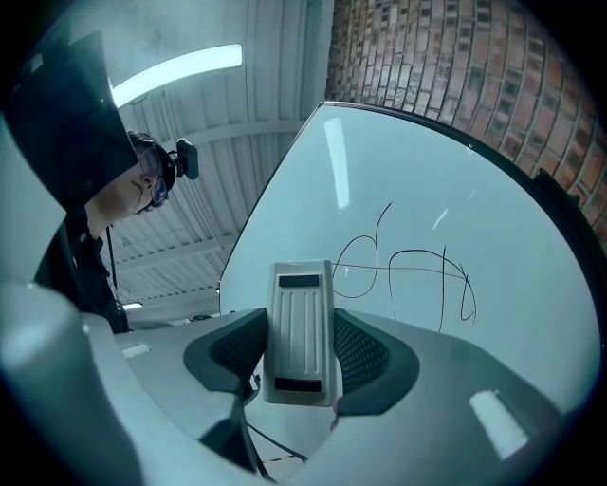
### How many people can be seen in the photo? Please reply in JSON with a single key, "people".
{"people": 1}

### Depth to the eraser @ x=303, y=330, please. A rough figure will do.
roughly 3in

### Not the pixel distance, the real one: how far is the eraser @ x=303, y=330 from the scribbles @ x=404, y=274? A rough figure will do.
roughly 6in

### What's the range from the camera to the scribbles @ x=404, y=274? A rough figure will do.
roughly 6in

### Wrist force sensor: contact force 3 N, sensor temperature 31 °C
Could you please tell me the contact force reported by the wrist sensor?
3 N

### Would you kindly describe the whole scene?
A gripper with dark pads holds a pale, ridged block in front of a whiteboard that has dark scribbled lines on it. A person wearing glasses and head-mounted gear is at the left. A brick wall is behind the board, and a pale, ribbed ceiling with a bright light is overhead.

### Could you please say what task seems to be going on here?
Wiping marks off a whiteboard

